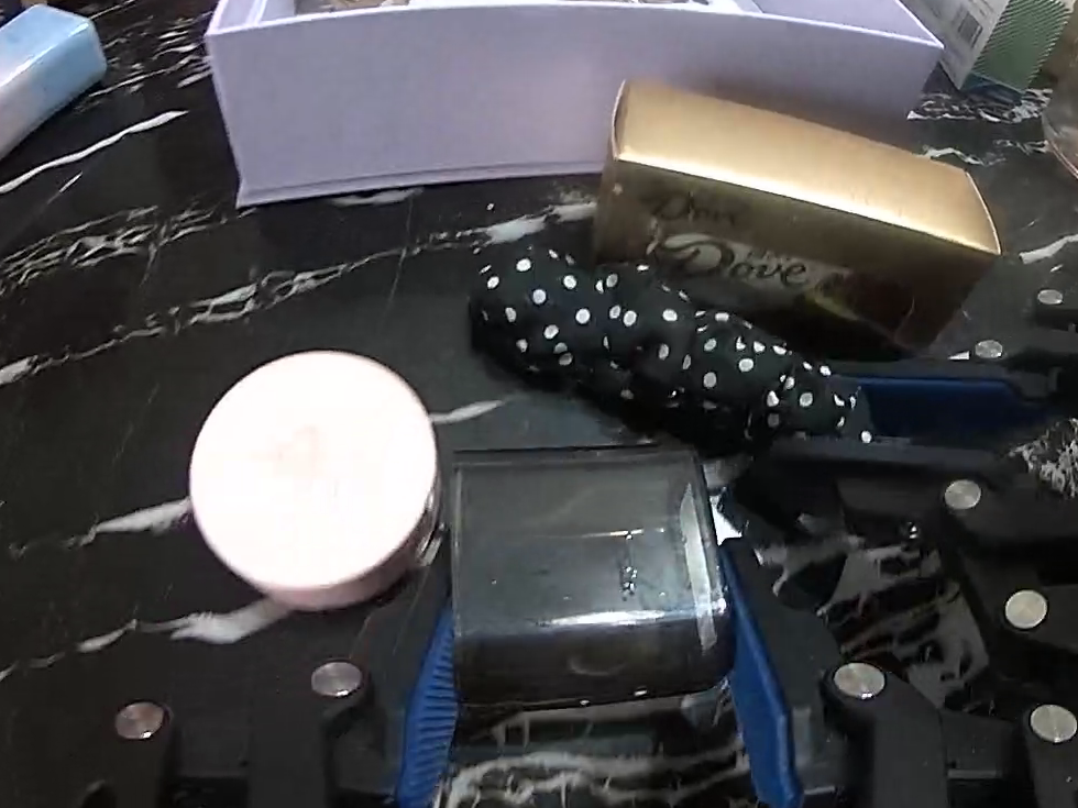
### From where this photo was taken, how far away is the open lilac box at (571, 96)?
7 inches

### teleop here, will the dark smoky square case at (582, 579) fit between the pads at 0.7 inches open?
no

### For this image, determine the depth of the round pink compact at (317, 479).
5 inches

